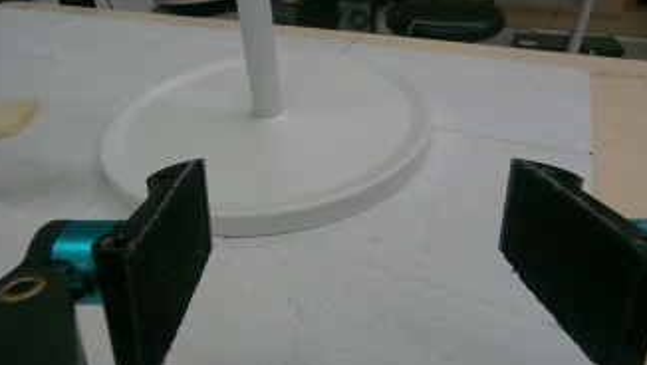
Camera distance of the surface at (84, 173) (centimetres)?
24.9 centimetres
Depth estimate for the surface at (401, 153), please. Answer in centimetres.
23.0 centimetres
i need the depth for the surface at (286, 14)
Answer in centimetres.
165.0 centimetres
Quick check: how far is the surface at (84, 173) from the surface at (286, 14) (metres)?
1.543 metres
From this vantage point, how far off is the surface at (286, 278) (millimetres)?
179 millimetres
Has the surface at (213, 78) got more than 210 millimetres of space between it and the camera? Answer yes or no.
yes
